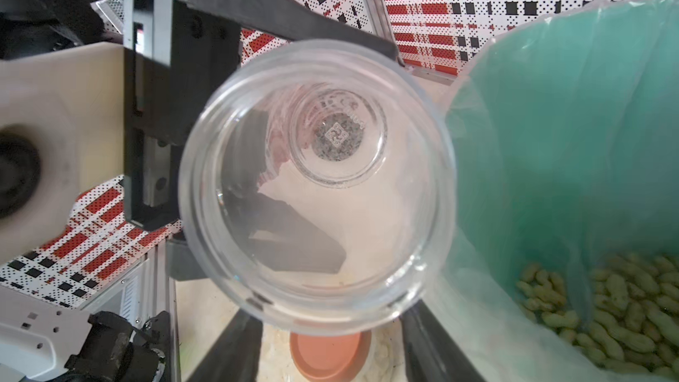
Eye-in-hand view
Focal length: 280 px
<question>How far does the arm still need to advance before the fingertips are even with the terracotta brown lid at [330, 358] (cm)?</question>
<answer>9.3</answer>
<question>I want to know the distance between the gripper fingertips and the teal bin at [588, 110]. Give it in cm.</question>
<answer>26.0</answer>
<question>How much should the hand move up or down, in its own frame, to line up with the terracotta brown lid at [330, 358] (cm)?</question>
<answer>down by 18.0</answer>
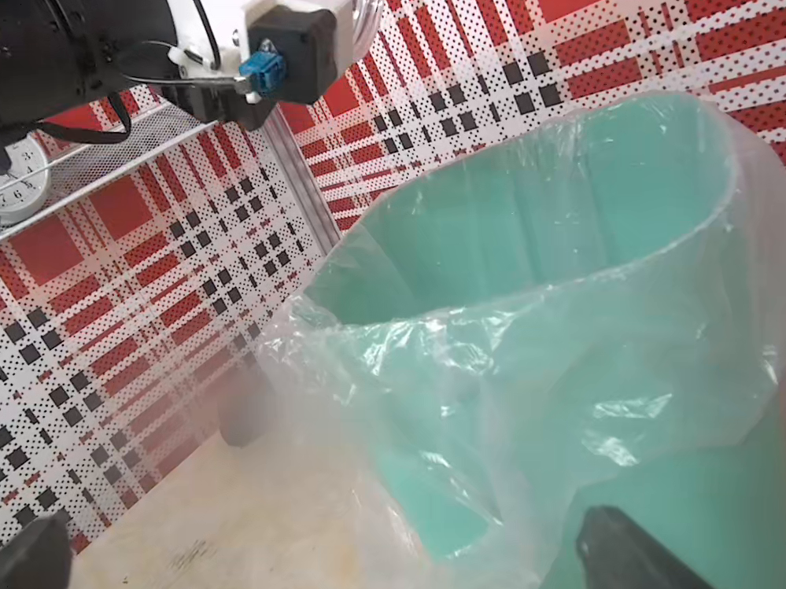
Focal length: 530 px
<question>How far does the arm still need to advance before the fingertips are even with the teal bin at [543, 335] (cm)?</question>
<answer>8.8</answer>
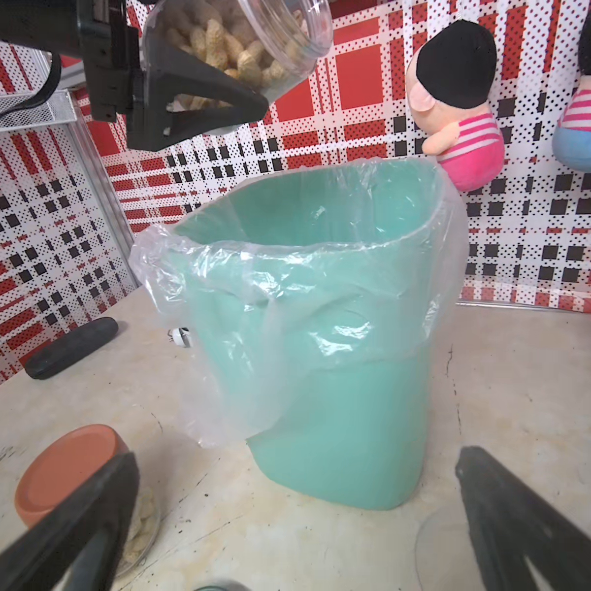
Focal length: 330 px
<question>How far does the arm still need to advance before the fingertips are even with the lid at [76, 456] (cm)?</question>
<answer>13.4</answer>
